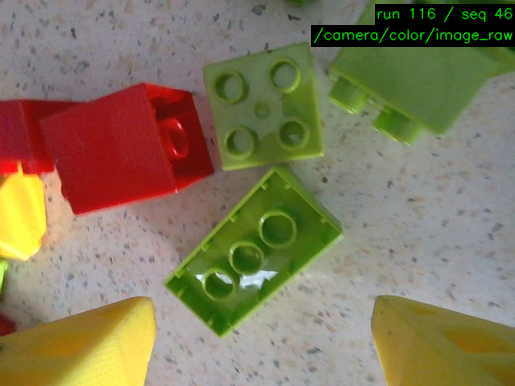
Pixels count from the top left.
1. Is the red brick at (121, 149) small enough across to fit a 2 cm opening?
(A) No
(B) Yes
A
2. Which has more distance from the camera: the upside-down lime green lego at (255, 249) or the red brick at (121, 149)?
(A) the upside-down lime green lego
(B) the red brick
A
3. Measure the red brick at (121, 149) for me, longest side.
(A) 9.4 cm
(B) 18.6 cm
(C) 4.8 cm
C
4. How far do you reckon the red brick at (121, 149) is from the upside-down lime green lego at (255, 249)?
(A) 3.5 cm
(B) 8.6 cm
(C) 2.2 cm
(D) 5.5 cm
D
